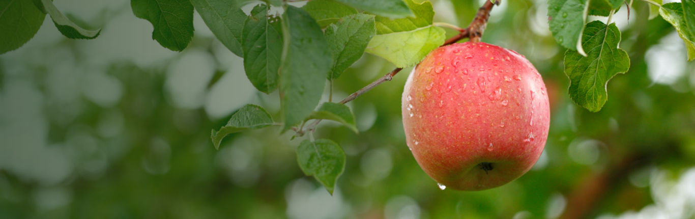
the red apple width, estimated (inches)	3.2
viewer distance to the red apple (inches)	10.3
